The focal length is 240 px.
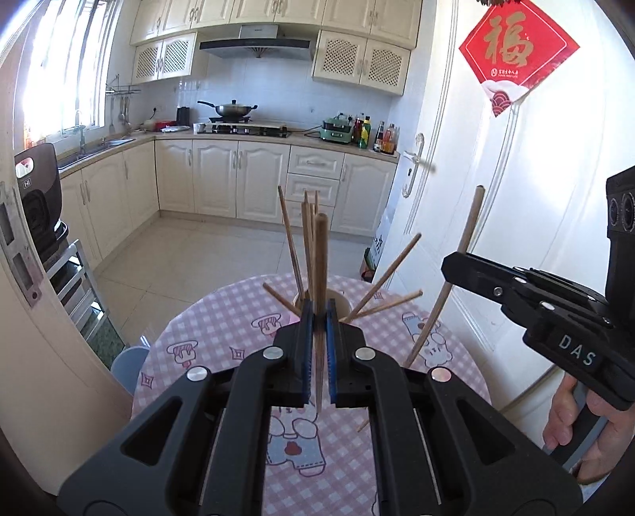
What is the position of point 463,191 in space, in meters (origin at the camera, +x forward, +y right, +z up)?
(0.579, 0.394, 0.146)

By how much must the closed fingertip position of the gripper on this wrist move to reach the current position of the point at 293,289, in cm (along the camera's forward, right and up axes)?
(35.1, -5.1, -5.3)

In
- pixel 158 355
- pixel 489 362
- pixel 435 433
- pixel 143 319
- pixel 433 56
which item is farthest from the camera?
pixel 143 319

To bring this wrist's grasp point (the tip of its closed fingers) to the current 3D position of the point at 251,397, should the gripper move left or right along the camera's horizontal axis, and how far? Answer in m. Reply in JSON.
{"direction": "left", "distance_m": 0.019}

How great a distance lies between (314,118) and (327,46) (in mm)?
720

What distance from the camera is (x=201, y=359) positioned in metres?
0.31

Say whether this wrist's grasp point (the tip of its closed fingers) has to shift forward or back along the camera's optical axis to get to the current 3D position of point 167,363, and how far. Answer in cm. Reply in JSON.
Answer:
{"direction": "forward", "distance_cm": 15.4}

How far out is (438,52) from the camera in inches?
23.15

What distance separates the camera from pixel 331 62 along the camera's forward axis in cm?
156.6

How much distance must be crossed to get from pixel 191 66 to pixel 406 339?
2.44m

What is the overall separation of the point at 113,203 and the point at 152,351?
161.3 cm

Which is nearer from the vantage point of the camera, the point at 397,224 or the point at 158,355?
the point at 158,355

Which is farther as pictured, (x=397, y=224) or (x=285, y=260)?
(x=285, y=260)

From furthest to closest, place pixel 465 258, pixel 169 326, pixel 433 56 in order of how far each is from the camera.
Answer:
1. pixel 433 56
2. pixel 169 326
3. pixel 465 258

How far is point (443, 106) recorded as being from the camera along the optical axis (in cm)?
63.4

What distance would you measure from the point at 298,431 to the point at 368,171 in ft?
5.86

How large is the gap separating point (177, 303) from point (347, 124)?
1.74m

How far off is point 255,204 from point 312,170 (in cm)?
54.9

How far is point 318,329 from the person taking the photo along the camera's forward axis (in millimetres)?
118

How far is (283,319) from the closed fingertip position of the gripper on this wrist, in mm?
303

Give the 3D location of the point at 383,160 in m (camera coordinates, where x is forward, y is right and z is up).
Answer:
(1.743, 0.489, 0.641)

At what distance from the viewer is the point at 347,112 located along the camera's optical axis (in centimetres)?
203.0

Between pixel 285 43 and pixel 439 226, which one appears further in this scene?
pixel 285 43

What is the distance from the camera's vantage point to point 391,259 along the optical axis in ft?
3.22

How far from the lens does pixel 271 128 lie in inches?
70.11

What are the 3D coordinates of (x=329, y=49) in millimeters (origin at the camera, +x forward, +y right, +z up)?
(1500, 81, 1564)

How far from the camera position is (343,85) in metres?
1.89
